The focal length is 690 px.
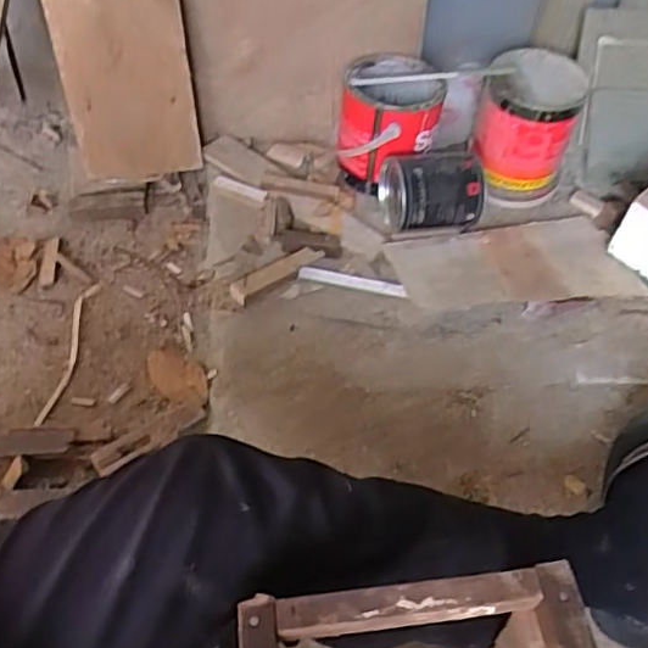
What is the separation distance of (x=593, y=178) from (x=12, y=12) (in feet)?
3.054

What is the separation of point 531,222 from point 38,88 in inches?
33.08

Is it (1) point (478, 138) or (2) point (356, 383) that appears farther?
(1) point (478, 138)

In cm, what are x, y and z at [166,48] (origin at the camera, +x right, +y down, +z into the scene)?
(-22.4, -39.2, 98.6)

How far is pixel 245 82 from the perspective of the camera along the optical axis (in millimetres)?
1151

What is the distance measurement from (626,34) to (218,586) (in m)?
1.105

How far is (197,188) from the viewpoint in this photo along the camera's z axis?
109.1cm

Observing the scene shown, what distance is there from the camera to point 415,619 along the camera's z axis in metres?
0.431

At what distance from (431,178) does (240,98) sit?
0.388 metres

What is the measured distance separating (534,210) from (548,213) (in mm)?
23

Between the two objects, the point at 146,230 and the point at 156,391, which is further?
the point at 146,230

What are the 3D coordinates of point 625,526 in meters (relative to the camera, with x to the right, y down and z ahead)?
(0.275, 0.185, 0.628)

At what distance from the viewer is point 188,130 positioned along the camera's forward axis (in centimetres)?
109.7

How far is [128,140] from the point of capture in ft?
3.396

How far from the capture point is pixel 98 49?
98.7 centimetres

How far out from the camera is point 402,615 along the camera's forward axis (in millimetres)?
426

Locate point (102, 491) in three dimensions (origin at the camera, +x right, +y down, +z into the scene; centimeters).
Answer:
(-14.1, 10.7, 44.1)

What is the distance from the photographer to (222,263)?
96.3 centimetres

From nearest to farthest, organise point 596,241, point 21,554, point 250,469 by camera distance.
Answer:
point 21,554 < point 250,469 < point 596,241

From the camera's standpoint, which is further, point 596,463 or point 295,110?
point 295,110

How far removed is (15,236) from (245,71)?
45.0cm

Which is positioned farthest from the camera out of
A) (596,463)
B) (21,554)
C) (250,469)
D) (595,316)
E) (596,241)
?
(596,241)

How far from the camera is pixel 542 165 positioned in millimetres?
1098
